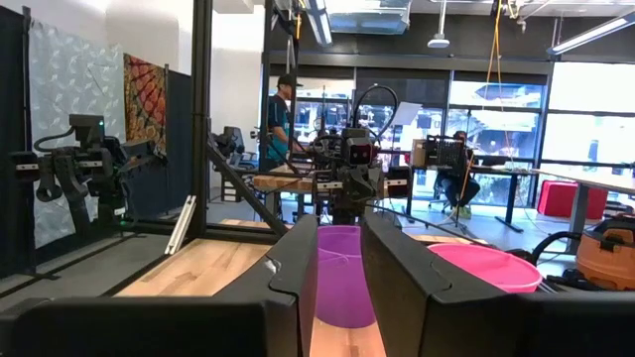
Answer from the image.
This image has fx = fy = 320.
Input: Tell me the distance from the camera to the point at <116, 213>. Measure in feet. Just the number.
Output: 2.7
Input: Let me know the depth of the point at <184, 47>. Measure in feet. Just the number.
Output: 13.1
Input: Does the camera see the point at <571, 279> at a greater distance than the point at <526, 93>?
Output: No
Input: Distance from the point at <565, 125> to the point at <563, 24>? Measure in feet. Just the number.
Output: 4.5
